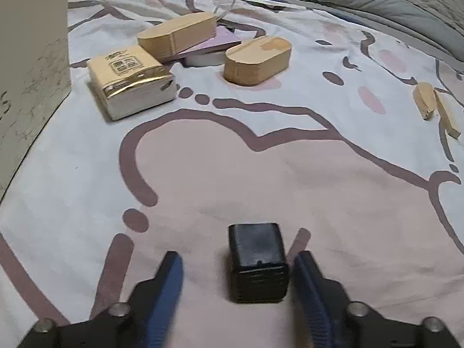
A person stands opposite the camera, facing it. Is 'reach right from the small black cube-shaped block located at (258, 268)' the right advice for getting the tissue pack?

Yes

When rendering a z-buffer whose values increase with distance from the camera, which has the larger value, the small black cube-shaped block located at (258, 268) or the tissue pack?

The tissue pack

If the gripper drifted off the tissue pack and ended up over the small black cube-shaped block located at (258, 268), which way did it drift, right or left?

Right

